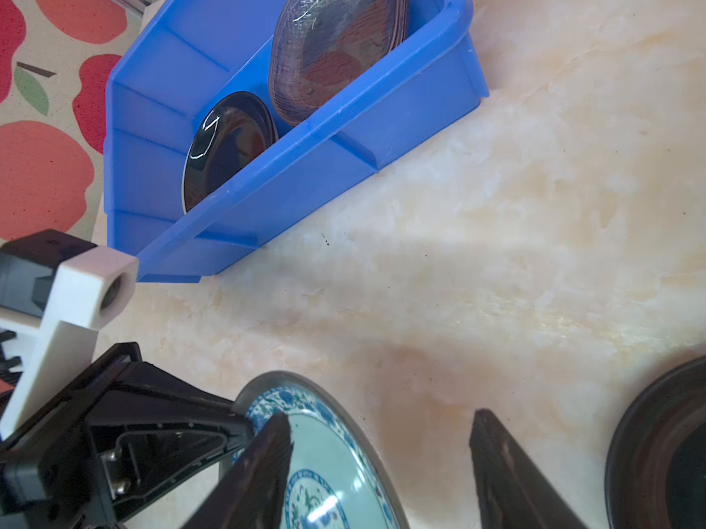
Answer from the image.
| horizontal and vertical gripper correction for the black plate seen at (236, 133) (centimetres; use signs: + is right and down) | (-15, -2) |
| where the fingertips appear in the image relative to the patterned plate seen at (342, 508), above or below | above |
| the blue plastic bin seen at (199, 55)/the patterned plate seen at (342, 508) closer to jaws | patterned plate |
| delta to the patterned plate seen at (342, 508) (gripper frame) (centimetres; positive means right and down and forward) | (-2, 9, 3) |
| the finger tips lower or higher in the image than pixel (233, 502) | higher |
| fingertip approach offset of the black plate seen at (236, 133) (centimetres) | 30 |
